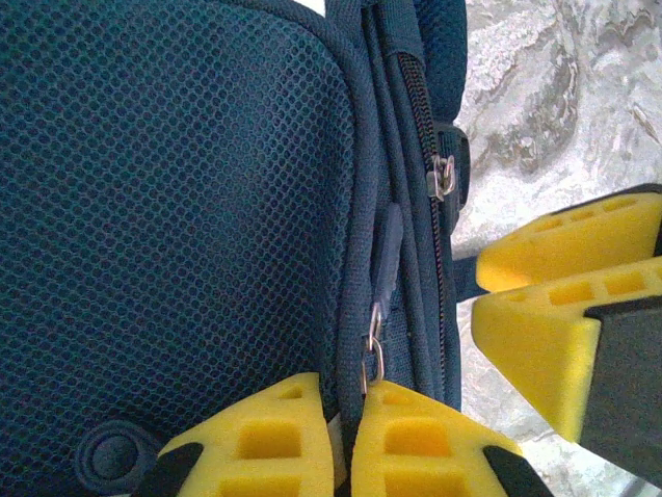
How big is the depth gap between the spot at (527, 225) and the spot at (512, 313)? 5.2 cm
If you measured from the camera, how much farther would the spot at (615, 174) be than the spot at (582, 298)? 21.7 cm
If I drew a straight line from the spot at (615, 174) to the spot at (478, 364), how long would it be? 20.3 cm
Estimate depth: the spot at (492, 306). 11.7 cm
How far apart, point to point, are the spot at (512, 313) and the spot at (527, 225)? 6.5 cm
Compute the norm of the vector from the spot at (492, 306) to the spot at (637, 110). 33.2 cm
